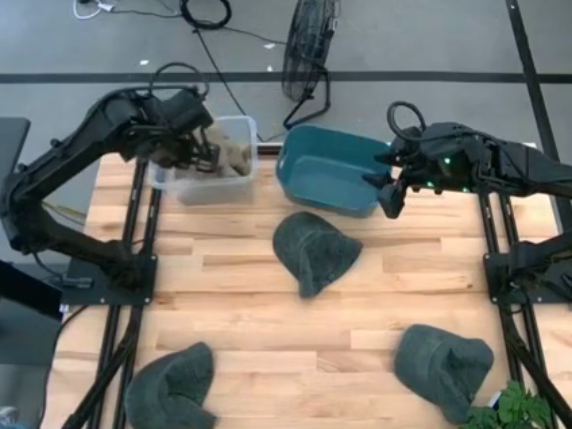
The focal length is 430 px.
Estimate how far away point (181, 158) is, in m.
0.793
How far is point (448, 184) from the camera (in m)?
0.680
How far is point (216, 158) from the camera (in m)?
0.783
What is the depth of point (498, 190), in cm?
62.8
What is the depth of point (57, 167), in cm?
61.3
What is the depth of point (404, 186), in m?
0.723
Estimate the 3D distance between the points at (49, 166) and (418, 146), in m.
0.554
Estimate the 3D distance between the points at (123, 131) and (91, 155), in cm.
7.1
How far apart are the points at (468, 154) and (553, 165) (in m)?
0.135
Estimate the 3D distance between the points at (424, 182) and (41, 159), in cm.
58.4
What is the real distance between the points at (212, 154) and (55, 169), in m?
0.252
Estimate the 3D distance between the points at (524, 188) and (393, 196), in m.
0.192
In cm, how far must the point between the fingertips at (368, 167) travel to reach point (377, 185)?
5.1
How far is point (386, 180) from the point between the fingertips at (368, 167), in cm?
8.5
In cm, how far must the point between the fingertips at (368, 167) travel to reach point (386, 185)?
10.7
